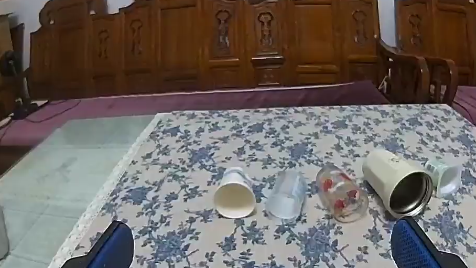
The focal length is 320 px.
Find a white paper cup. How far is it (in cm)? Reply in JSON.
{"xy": [233, 196], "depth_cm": 53.5}
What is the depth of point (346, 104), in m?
1.369
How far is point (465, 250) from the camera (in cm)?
41.6
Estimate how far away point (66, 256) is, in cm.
43.9
